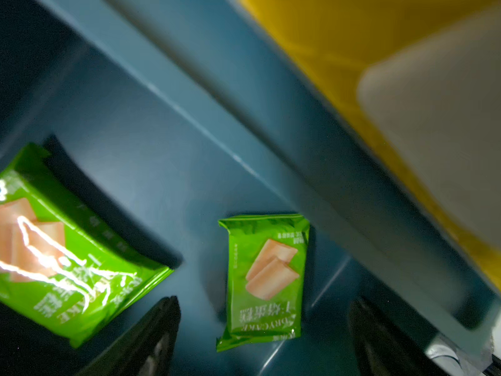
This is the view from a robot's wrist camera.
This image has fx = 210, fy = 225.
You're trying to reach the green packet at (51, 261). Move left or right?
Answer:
left
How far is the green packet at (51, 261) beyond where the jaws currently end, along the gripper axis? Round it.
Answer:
~0.01 meters
